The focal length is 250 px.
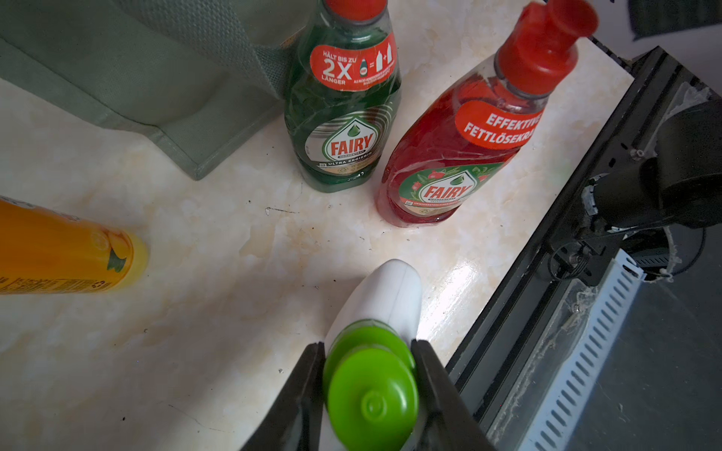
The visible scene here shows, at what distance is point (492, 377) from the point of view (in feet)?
0.852

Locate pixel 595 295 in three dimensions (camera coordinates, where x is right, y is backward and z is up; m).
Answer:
(0.268, -0.291, -0.086)

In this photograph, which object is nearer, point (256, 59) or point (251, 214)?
point (256, 59)

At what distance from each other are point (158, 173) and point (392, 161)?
0.243 metres

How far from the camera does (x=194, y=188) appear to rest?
0.861 ft

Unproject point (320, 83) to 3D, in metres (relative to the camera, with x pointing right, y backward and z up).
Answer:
(-0.025, -0.142, 0.070)

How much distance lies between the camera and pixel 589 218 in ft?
0.978

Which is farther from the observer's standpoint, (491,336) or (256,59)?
(491,336)

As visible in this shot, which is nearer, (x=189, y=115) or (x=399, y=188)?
(x=399, y=188)

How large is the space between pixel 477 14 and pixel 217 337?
52.3 centimetres

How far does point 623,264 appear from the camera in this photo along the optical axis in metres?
0.311

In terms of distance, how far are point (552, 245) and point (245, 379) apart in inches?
13.77

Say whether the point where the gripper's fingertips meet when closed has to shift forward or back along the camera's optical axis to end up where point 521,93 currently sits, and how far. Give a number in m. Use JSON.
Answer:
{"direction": "forward", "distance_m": 0.021}

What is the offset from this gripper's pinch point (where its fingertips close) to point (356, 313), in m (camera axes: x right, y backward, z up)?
(-0.003, -0.010, 0.012)

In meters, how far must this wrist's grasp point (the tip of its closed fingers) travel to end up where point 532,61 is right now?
0.133

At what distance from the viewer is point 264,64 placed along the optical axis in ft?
0.530

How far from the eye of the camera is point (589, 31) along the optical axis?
0.318 ft

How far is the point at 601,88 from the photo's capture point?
1.275 ft

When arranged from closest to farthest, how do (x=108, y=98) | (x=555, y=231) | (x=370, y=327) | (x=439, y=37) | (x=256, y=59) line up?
(x=370, y=327) → (x=256, y=59) → (x=108, y=98) → (x=555, y=231) → (x=439, y=37)

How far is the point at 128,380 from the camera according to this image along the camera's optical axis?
21.6 centimetres

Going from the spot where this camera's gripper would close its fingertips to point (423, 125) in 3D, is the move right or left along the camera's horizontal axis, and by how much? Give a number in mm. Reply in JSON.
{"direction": "right", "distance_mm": 39}

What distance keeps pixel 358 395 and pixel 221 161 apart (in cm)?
27.5

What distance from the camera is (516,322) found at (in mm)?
277

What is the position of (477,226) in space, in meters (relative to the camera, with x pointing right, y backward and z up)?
(0.135, -0.299, -0.011)

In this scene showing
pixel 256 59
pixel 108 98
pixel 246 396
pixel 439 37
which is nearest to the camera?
pixel 256 59

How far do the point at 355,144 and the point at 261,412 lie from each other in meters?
0.235

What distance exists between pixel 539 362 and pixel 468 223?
15.4cm
